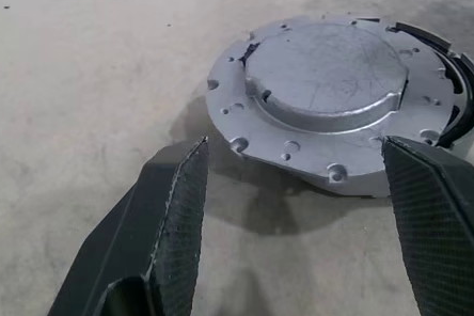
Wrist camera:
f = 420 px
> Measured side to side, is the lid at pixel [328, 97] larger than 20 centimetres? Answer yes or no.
no
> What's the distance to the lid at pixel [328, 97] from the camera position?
about 6.1 inches
